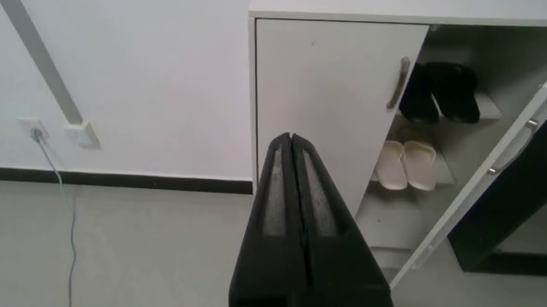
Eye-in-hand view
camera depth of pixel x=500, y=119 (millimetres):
553
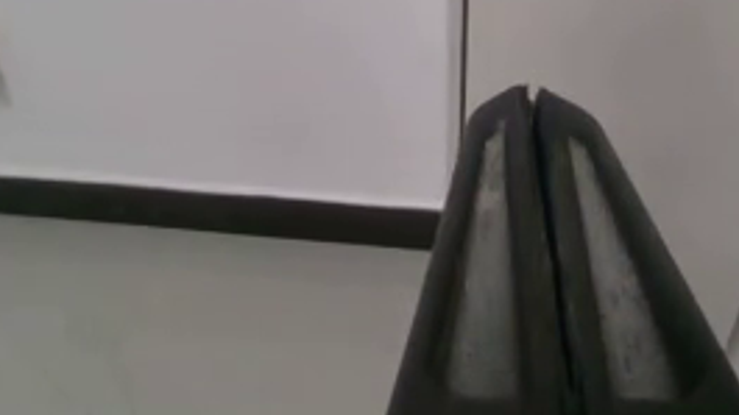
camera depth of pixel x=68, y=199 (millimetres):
1085
